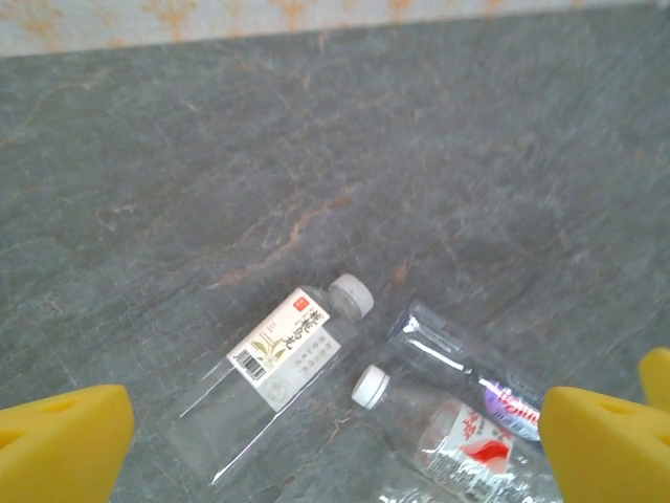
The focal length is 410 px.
How far to go forward till I'm level with the bottle at (473,458)?

Approximately 13.3 centimetres.

Please report the left/right offset of the bottle at (473,458) from the gripper.

Looks like 10.0 centimetres right.

In the gripper frame, how far must I translate up or down so I'm aligned with the bottle at (473,458)?

Move 18.9 centimetres down.

